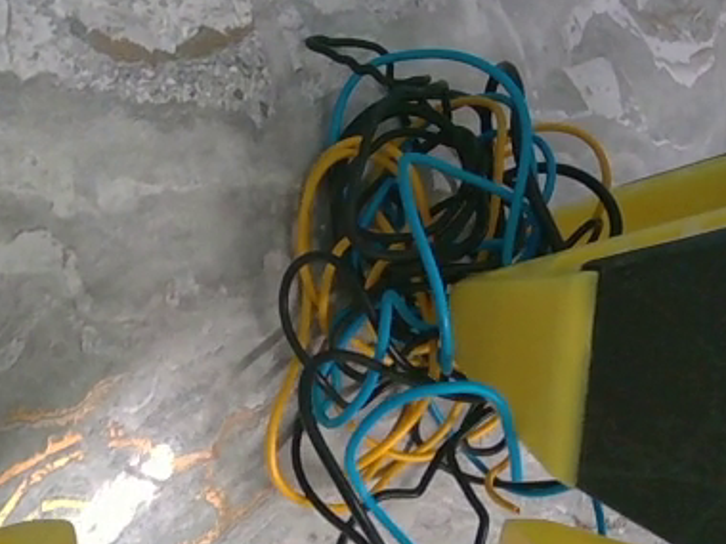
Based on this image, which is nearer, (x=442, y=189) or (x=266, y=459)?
(x=266, y=459)

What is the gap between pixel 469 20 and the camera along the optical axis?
0.202 meters

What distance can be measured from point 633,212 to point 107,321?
12.7 centimetres

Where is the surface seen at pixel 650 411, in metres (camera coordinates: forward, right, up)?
(0.113, 0.041, -0.020)

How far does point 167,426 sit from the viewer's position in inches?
5.20

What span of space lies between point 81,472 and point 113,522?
0.011 m

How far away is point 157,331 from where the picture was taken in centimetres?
13.1

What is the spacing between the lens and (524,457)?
20.7cm

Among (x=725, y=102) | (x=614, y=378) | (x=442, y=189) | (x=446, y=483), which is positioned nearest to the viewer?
(x=614, y=378)

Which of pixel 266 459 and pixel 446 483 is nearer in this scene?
pixel 266 459

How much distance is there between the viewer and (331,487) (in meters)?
0.160

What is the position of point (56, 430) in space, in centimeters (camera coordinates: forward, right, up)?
(11.7, -5.0, -2.6)

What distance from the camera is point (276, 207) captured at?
152mm

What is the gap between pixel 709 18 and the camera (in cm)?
32.3

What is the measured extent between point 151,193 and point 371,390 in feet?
0.189

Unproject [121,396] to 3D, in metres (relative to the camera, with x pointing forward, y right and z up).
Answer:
(0.125, -0.042, -0.021)

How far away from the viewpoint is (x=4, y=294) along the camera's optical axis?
0.365ft

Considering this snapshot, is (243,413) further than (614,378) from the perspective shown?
Yes

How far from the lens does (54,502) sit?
0.116m

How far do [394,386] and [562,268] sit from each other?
0.049 meters

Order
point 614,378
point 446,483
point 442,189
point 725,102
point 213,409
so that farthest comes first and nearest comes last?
point 725,102 > point 446,483 > point 442,189 > point 213,409 > point 614,378

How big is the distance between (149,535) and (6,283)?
0.051m
